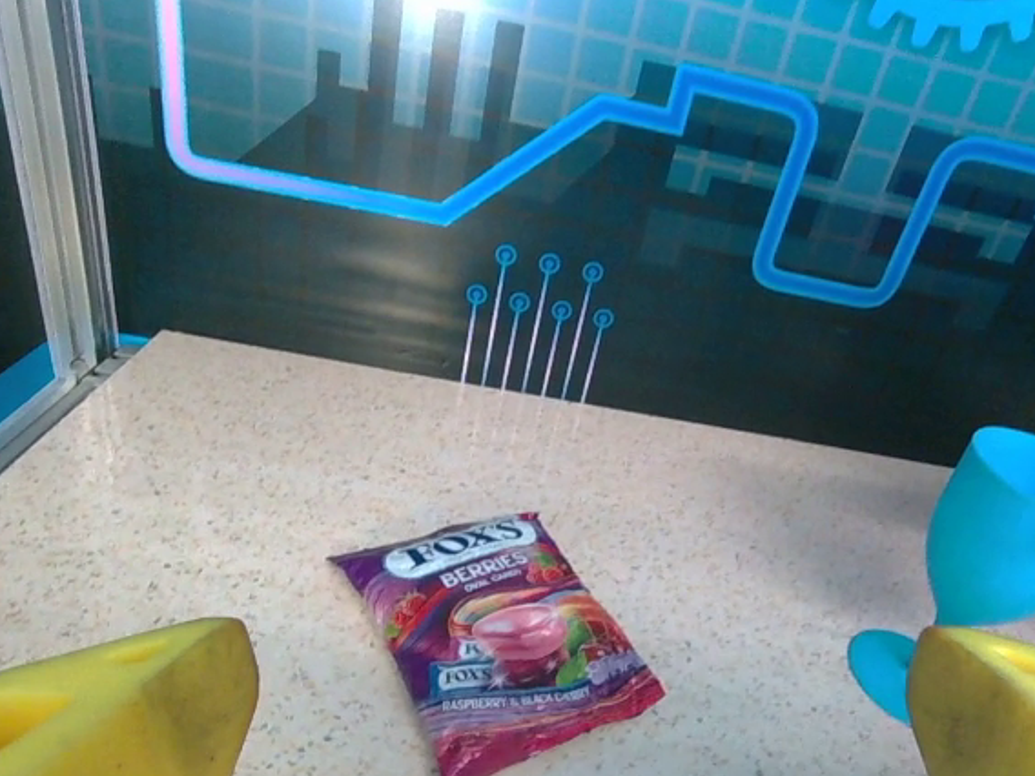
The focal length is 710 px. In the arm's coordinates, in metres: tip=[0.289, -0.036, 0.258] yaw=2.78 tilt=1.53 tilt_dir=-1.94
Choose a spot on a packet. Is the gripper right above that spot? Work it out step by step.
Packet: at (507, 640)
Where the gripper would land: below the image
Error right in the image ≈ 0.010 m
Error up in the image ≈ 0.199 m
Image right, in the arm's axes = (cos(yaw), sin(yaw)) = (cos(2.78), sin(2.78)) = (-0.935, 0.354)
Image up, in the arm's axes = (-sin(yaw), cos(yaw)) = (-0.354, -0.935)
Move = error right × image right + error up × image up = 0.010 × (-0.935, 0.354) + 0.199 × (-0.354, -0.935) = (-0.080, -0.183) m
Goal = tip + move = (0.289, -0.036) + (-0.080, -0.183) = (0.209, -0.219) m
Distance to move = √((-0.080)² + (-0.183)²) = 0.200 m
Lined up (within 0.02 m)? 0.200 ≥ 0.02, so no
